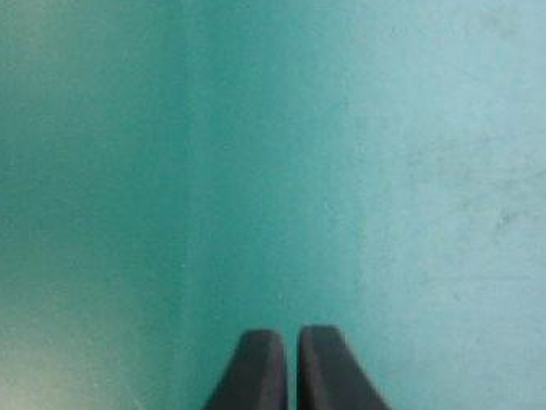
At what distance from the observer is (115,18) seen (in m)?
0.325

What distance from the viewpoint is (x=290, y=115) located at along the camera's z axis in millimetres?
322

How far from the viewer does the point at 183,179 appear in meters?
0.317

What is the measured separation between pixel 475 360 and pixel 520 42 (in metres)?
0.128

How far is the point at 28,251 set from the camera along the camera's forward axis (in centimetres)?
30.8

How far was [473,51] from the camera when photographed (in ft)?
1.063

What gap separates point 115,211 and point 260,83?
0.253 feet

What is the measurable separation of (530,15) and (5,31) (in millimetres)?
213

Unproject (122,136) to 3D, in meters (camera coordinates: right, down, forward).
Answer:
(-0.060, -0.027, 0.318)

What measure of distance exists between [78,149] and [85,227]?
0.031 meters

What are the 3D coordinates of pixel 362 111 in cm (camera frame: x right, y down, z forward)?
(3.6, -3.8, 32.1)

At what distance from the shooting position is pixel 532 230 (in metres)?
0.312

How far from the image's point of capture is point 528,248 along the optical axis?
1.023 ft

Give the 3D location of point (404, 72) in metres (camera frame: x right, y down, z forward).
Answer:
(0.053, -0.054, 0.322)

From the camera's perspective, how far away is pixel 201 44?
1.069ft

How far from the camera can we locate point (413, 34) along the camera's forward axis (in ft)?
1.064

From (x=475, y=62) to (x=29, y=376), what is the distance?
211 mm
